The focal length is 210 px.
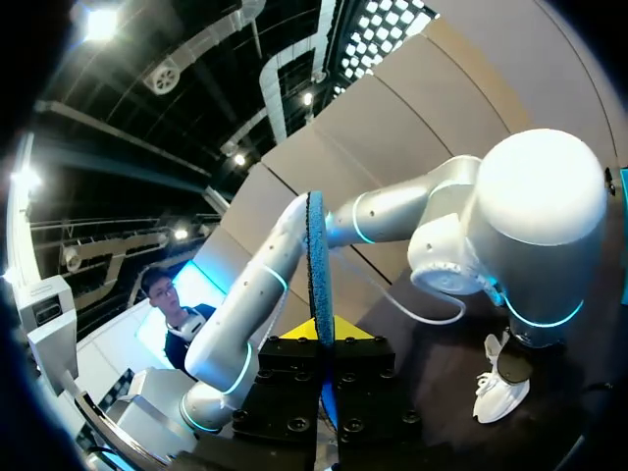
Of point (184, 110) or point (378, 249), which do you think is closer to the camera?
point (378, 249)

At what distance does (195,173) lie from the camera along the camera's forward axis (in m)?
5.408

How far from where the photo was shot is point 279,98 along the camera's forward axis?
476.8 centimetres

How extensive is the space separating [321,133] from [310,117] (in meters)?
5.146

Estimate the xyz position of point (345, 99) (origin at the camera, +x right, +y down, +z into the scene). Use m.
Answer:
(0.170, -1.357, 1.639)

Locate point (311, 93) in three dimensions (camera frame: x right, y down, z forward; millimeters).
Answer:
(-530, -4735, 5392)

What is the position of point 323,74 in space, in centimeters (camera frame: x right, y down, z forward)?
(-15.1, -529.0, 496.2)

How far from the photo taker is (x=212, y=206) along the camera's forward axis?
20.640 feet

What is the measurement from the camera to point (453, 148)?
5.533 feet

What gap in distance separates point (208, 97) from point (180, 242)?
15.646ft

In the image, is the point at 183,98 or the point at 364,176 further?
the point at 183,98

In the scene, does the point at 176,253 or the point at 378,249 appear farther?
the point at 176,253

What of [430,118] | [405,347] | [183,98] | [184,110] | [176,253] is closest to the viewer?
[405,347]

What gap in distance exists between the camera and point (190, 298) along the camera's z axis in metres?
1.496

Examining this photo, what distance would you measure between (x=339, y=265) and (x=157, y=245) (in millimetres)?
6647

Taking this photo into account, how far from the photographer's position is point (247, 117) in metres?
5.071

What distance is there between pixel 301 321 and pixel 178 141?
5.359 m

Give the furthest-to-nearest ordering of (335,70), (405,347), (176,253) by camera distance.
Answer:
(176,253) → (335,70) → (405,347)

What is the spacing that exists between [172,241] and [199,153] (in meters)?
3.078

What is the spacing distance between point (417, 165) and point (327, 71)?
5630 mm

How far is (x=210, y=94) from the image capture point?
3.486 meters

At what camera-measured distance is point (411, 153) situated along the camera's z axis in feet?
5.785

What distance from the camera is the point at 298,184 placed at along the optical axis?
1655 mm
